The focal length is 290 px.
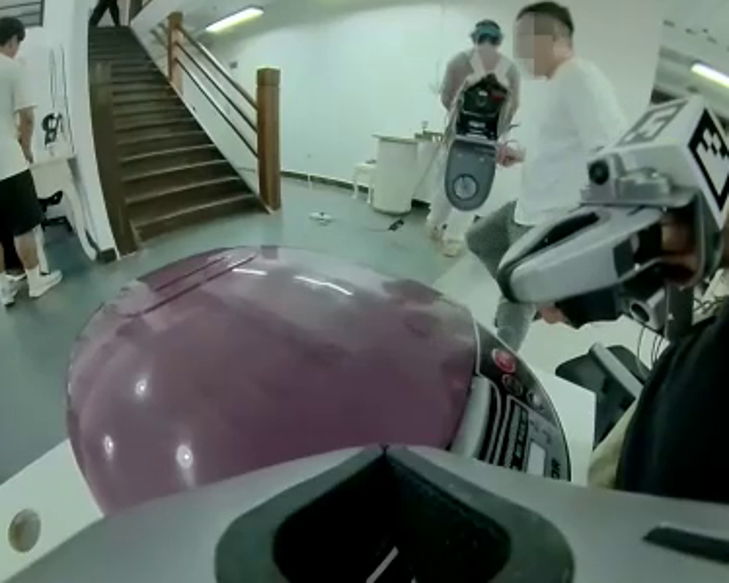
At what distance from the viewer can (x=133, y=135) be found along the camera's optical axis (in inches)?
90.46

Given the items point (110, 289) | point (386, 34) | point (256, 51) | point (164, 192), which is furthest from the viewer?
point (256, 51)

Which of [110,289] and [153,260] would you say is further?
[153,260]

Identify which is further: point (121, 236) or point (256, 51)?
point (256, 51)

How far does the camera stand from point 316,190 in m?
3.502

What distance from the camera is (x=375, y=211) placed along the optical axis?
2.965 meters

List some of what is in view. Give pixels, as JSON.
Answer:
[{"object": "dome", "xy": [264, 379]}]

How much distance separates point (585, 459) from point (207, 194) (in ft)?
9.868

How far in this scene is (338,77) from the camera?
311.0cm

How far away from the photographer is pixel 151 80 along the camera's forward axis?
2837 millimetres

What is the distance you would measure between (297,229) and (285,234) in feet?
0.519

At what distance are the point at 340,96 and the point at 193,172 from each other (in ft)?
6.337

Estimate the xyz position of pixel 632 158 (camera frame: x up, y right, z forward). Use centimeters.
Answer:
(9.4, 18.2, 14.9)

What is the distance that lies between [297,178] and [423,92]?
2100mm

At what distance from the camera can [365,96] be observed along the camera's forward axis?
3.043 metres

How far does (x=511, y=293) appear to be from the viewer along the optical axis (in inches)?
6.42

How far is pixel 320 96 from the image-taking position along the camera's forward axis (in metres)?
3.349

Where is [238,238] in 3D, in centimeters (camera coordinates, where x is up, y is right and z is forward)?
(40.4, -95.4, 213.7)
